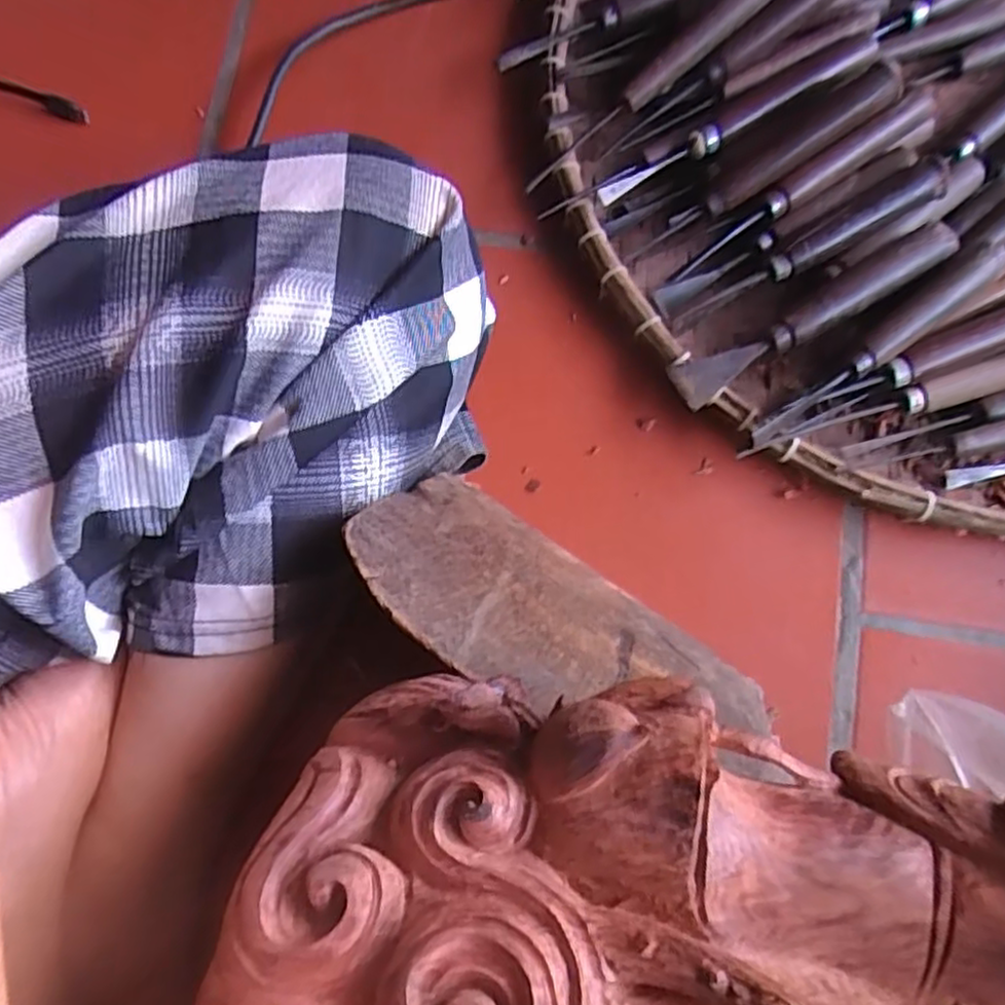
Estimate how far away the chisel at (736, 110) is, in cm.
42.2
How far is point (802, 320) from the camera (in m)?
0.395
